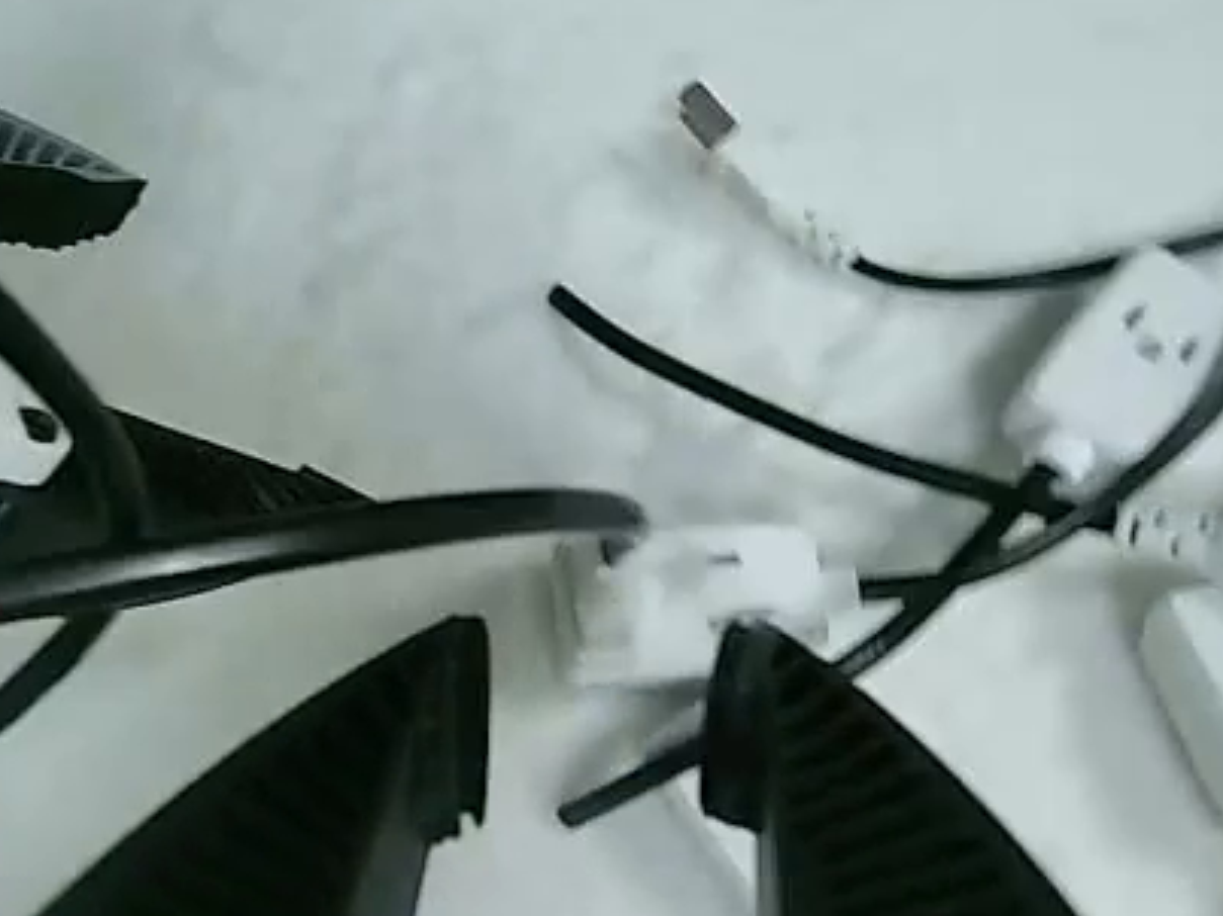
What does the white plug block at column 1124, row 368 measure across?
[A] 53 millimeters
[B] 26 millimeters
B
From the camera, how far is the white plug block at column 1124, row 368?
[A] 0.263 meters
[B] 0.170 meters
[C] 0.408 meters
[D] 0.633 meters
A
